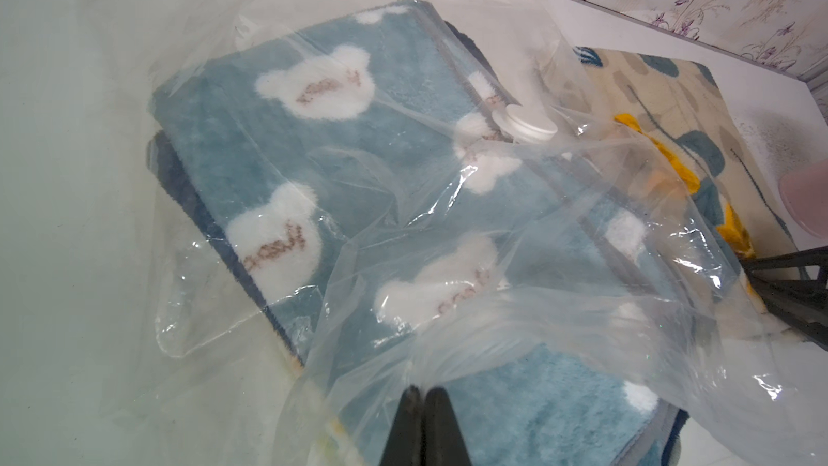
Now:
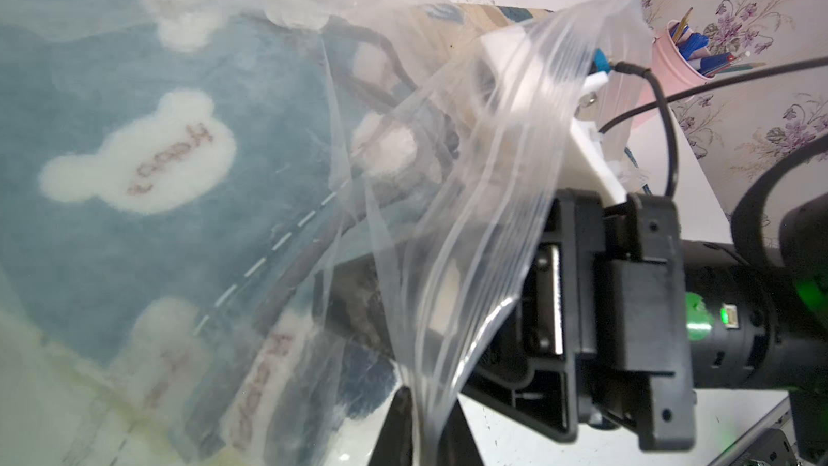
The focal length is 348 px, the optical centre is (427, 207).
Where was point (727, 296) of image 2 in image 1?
moved
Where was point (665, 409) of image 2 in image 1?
moved
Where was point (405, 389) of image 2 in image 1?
moved
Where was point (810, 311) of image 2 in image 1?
moved
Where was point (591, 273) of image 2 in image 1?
moved
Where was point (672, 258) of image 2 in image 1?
moved
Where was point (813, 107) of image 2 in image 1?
out of view
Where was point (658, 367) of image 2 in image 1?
moved
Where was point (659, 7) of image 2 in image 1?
out of view
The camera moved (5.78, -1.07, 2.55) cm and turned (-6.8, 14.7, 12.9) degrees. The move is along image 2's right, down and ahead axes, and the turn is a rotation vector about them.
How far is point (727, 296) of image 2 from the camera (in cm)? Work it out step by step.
Match in image 1: it moved, so can't triangulate
Depth ≈ 13.0 cm
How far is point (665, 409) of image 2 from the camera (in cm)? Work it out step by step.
Match in image 1: it moved, so can't triangulate
Depth ≈ 9.8 cm
